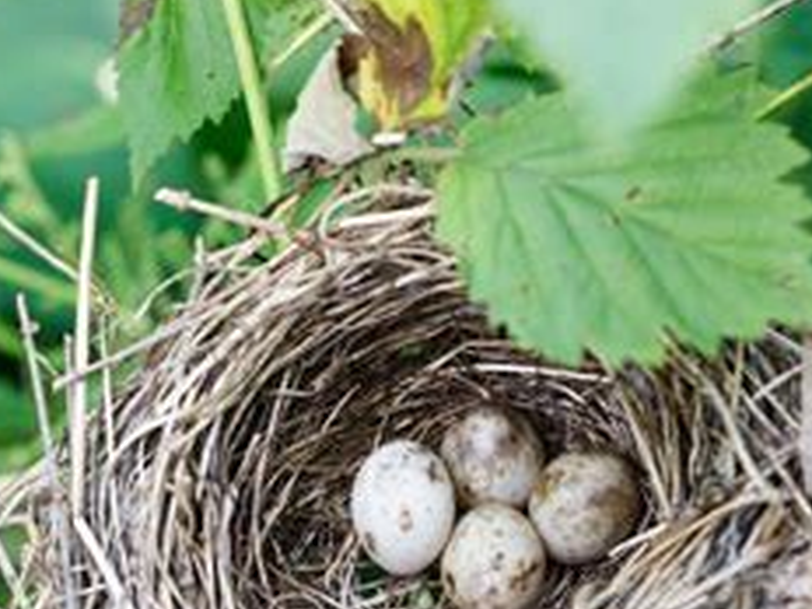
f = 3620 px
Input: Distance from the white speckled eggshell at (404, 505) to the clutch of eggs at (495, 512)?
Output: 1.3 centimeters
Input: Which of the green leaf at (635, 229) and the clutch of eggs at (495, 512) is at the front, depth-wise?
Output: The green leaf
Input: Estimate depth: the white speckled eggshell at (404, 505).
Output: 49.9 centimeters
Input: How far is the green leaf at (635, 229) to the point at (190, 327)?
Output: 8.3 centimeters
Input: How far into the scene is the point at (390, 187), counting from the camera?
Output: 46.4 centimeters
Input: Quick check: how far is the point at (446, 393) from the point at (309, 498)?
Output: 2.5 centimeters
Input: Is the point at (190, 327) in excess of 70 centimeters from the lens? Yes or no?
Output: No
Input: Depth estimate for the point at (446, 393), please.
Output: 51.7 centimeters
